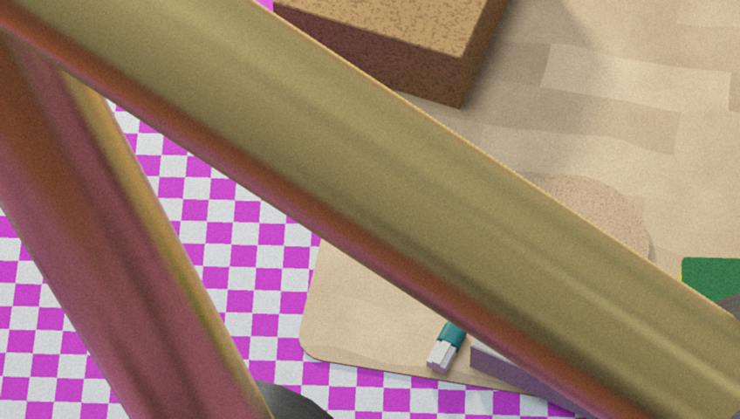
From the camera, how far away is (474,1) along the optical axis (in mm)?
1528

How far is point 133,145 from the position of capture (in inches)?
60.65

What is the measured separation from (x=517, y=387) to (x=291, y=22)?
265 mm

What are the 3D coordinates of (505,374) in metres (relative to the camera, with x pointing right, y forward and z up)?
(0.076, 1.439, -0.092)

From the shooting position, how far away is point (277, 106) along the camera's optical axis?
904 millimetres

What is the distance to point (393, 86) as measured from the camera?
5.102 ft

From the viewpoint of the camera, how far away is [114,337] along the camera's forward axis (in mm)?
1109

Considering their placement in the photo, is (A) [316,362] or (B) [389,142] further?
(A) [316,362]

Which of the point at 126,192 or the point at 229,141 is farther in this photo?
the point at 126,192

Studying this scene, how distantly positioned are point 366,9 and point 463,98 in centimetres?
8.1

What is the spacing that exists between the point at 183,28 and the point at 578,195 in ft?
2.101

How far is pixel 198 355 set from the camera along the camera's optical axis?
1.140 metres

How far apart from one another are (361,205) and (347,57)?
0.643 metres

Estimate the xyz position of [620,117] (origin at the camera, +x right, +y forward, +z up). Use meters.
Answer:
(0.150, 1.545, 0.055)

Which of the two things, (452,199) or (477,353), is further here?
(477,353)

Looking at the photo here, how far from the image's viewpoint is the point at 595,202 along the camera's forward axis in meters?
1.507

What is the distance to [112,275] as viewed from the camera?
1.075 meters
